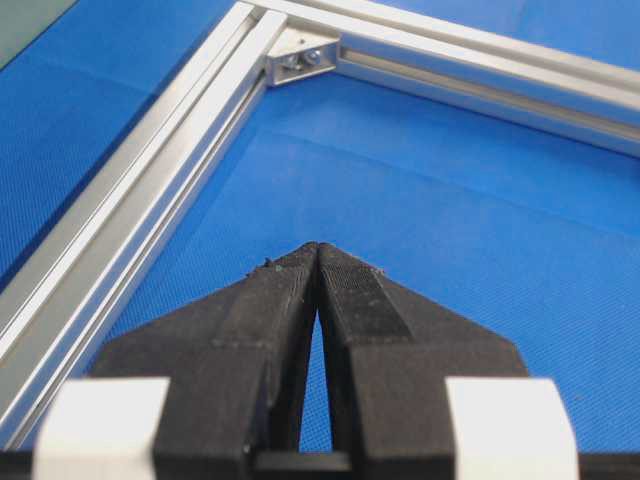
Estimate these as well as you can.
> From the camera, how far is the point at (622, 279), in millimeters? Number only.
271
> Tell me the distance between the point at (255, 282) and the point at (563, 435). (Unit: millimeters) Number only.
62
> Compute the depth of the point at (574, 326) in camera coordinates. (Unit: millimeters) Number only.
255
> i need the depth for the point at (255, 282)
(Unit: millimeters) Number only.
113
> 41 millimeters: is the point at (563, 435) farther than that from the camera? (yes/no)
Yes
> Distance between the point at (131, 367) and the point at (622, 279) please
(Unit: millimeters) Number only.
252
